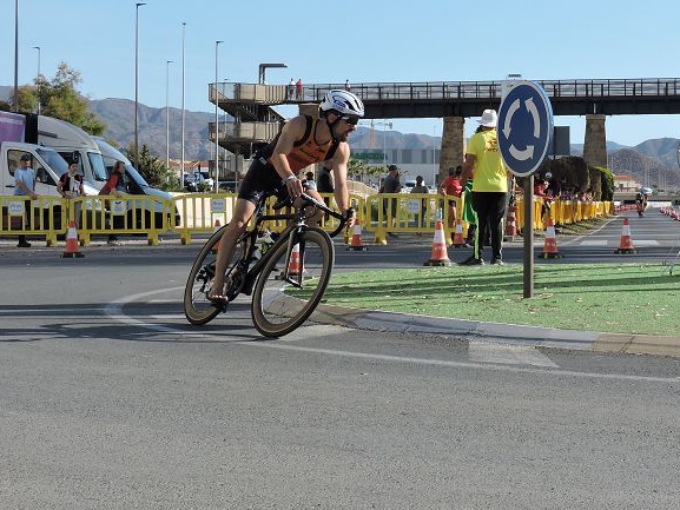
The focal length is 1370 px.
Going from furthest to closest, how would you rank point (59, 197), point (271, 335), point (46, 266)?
point (59, 197) → point (46, 266) → point (271, 335)

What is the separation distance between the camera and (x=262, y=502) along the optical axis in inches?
187

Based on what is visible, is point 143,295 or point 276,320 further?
point 143,295

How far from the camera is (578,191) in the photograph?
66.2 m

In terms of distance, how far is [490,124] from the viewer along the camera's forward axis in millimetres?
16545

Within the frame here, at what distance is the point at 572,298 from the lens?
1159 centimetres

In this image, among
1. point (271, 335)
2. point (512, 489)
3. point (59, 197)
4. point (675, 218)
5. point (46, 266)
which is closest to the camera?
point (512, 489)

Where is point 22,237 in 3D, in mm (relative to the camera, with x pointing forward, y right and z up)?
(28066, -6384, 359)

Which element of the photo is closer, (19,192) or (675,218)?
(19,192)

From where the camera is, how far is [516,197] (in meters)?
32.2

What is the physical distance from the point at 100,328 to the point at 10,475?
5.33 m

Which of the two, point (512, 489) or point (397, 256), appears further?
point (397, 256)

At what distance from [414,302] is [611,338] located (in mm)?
2847

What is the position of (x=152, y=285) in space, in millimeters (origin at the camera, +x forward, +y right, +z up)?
(15458, -2090, -342)

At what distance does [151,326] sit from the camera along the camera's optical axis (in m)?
10.5

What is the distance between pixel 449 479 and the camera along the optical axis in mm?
5029

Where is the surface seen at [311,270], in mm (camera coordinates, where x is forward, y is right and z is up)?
(10649, -218, -119)

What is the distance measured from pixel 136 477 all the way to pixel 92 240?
90.3ft

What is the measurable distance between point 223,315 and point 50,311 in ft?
5.48

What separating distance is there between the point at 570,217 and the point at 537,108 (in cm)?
3780

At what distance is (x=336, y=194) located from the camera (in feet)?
32.8

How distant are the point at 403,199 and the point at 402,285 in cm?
1579

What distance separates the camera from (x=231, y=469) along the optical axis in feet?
17.3
